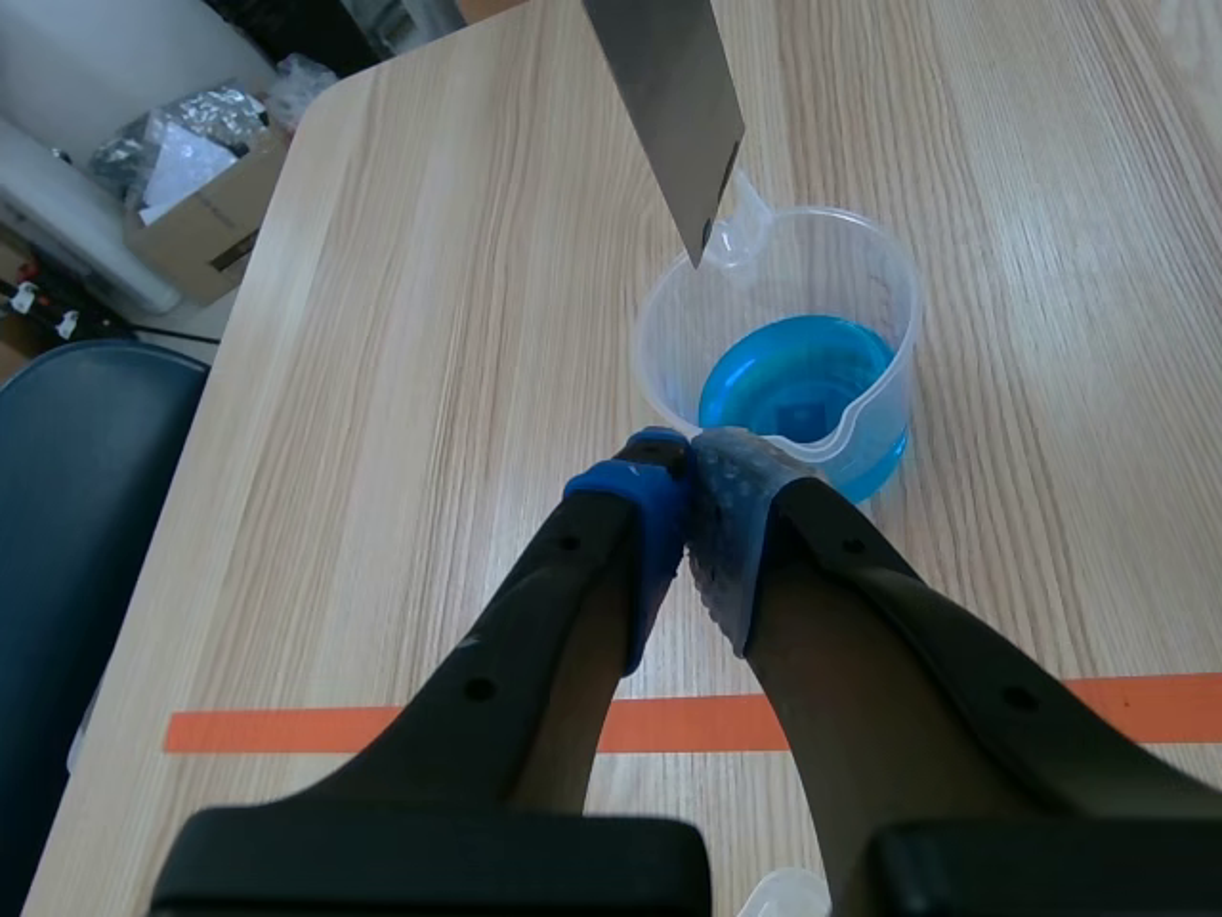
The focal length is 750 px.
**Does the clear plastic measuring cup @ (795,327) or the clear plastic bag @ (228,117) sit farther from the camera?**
The clear plastic bag

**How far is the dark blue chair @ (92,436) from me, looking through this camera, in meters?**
Around 0.481 meters

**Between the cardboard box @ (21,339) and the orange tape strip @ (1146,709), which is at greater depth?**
The cardboard box

